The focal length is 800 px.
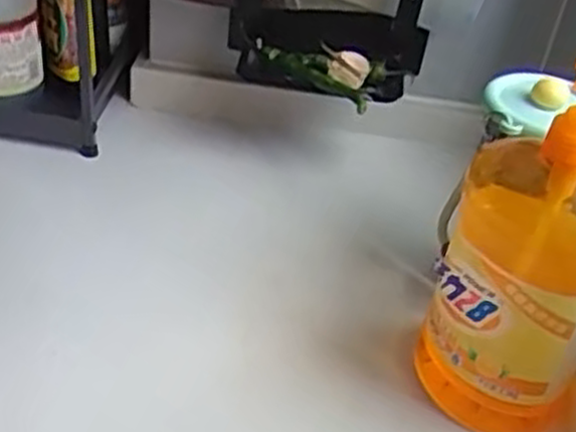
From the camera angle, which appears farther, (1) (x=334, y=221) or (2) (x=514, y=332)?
(1) (x=334, y=221)

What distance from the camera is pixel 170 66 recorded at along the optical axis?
87.7cm

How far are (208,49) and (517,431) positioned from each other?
0.481 m

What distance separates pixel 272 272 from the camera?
29.27 inches

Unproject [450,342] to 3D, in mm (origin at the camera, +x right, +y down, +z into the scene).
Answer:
(114, 90, 563)

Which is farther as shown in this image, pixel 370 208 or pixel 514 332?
pixel 370 208

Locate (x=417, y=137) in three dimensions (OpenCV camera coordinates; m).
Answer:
(0.143, -0.086, 0.903)

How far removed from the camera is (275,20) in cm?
75.6

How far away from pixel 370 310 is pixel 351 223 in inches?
4.75

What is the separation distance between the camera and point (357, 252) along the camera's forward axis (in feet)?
2.472

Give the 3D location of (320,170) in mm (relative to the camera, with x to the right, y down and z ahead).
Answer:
(33, -47, 845)

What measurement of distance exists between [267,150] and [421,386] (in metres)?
0.354

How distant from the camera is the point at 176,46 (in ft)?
2.796

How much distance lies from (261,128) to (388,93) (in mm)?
195

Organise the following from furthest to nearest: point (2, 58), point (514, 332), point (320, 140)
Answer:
point (320, 140) > point (2, 58) > point (514, 332)

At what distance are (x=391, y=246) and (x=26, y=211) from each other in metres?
0.369

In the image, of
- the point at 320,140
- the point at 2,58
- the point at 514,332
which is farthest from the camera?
the point at 320,140

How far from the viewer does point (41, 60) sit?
786 mm

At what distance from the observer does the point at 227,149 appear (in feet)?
2.845

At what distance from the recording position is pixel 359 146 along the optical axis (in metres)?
0.869

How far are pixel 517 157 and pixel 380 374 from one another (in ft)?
0.659

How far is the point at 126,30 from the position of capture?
2.773 ft
